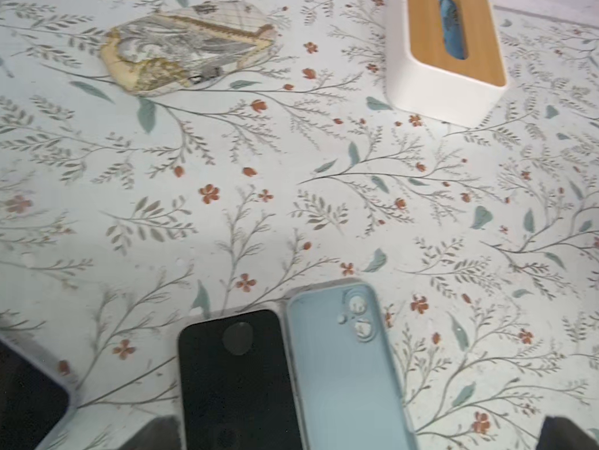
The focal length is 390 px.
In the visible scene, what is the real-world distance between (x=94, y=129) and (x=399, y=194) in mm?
267

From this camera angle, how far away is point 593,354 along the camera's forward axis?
1.061 ft

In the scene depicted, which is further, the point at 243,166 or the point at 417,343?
the point at 243,166

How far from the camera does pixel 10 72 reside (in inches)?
14.14

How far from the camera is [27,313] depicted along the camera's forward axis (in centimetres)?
27.9

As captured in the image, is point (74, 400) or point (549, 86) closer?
point (74, 400)

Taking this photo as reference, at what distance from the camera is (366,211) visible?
1.162 ft

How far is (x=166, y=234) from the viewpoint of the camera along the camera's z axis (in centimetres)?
31.7

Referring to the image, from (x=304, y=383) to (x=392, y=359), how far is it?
0.225ft

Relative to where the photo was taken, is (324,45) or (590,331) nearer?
(590,331)

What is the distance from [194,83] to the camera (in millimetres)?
386

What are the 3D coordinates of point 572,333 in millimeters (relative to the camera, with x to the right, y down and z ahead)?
(257, 96, 330)

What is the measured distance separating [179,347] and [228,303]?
0.043m

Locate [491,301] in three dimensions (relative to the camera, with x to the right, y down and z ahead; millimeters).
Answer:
(176, 65, 332)

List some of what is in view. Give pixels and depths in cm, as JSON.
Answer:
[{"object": "table", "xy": [437, 234], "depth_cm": 35.6}, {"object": "phone case", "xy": [348, 355], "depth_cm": 29.1}, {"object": "tissue box", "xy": [445, 49], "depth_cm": 39.0}]

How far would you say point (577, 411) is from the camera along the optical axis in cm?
29.8

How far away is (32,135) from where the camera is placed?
337 mm

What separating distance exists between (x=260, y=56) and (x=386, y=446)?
350mm
